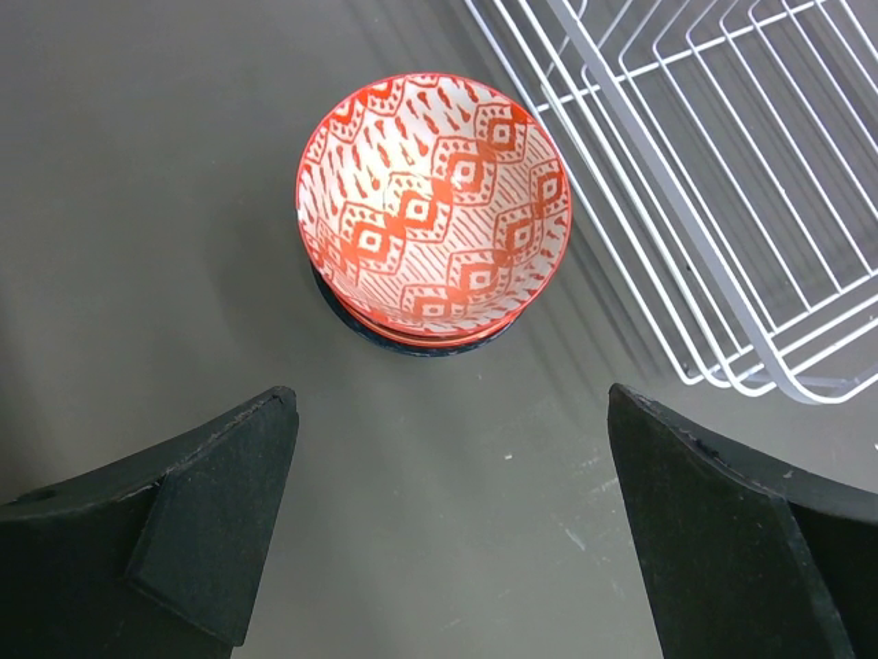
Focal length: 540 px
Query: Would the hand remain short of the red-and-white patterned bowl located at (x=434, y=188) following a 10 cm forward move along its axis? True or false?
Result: True.
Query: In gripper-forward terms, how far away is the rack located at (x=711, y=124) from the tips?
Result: Measured along the approach axis, the fingertips are short of the rack located at (x=711, y=124) by 27.7 cm.
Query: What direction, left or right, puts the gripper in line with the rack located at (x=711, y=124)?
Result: Relative to the end effector, the rack located at (x=711, y=124) falls on the right.
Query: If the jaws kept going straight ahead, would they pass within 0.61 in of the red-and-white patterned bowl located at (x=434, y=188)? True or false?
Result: False.
